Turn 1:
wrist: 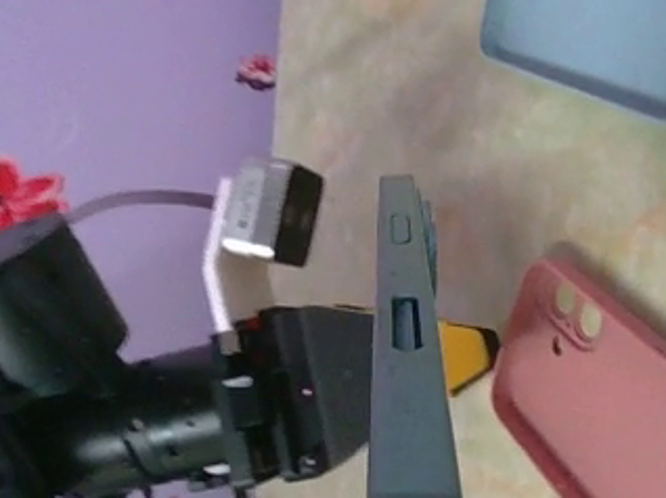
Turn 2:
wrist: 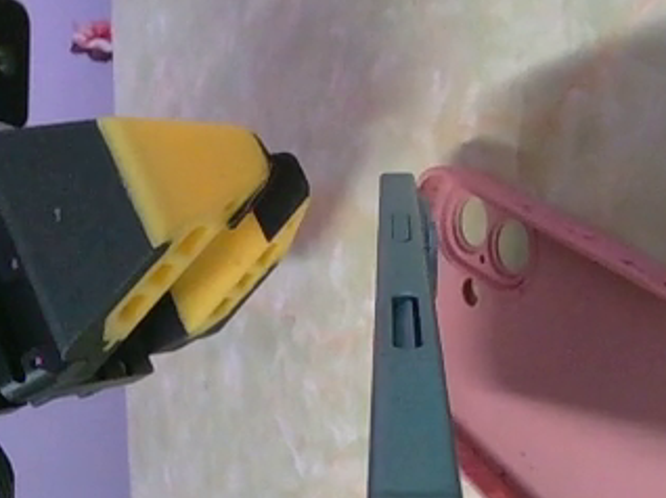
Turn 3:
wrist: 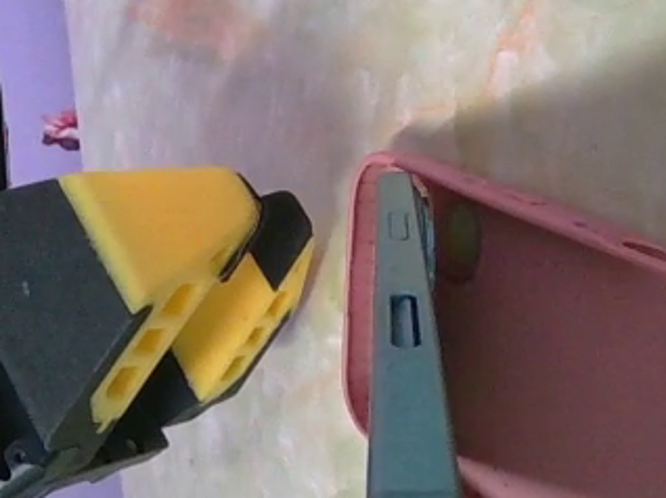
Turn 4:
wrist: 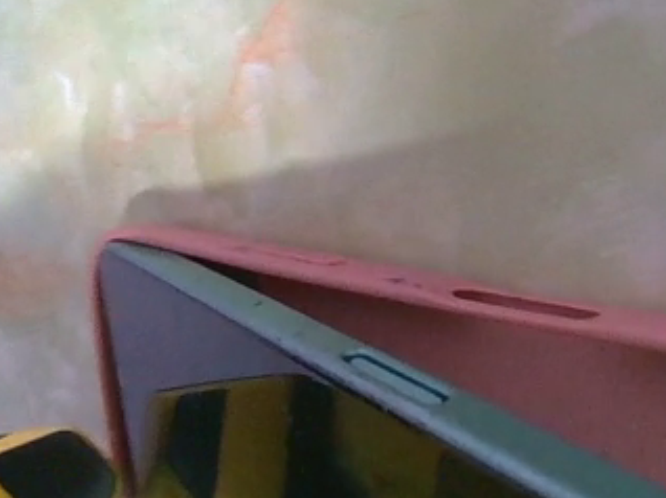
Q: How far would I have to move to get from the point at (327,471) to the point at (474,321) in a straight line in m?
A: approximately 0.036 m
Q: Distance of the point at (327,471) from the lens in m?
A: approximately 0.092 m
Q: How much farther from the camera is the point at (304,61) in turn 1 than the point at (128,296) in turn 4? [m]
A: 0.506 m
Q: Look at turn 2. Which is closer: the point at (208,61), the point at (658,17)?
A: the point at (658,17)
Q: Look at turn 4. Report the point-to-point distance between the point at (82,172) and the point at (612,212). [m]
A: approximately 0.124 m
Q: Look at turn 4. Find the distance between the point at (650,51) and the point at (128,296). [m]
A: approximately 0.094 m
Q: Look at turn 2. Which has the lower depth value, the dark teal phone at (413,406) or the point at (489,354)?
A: the dark teal phone at (413,406)
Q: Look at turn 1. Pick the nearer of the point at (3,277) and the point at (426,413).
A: the point at (426,413)
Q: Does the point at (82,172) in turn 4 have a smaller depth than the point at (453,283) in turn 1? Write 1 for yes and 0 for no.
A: 1
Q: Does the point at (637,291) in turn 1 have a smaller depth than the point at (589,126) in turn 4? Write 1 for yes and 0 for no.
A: 0
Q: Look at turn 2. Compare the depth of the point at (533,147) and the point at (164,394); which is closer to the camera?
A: the point at (533,147)
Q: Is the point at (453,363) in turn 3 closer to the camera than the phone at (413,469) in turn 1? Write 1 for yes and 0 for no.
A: 0
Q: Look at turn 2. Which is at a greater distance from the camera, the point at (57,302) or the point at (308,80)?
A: the point at (308,80)
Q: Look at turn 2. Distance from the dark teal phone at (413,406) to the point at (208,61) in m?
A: approximately 0.366 m
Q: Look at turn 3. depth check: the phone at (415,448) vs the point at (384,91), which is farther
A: the point at (384,91)
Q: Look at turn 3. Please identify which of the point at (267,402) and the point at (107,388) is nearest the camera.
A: the point at (107,388)
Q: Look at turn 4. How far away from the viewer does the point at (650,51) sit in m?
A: approximately 0.097 m
